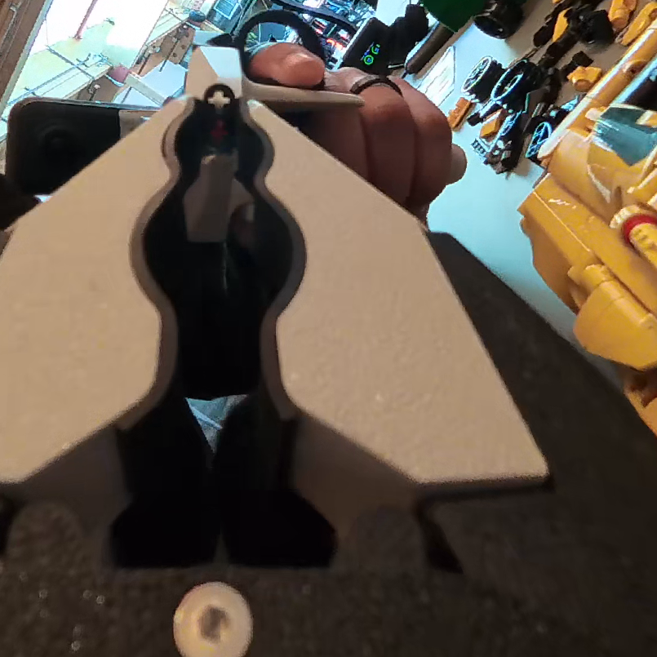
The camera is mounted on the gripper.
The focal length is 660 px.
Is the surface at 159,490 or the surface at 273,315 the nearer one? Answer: the surface at 273,315
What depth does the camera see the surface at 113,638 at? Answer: 54mm
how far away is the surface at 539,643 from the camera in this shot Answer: 59mm
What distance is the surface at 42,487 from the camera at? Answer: 65mm
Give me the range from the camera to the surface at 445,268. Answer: 93mm
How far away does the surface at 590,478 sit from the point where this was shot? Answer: 74mm
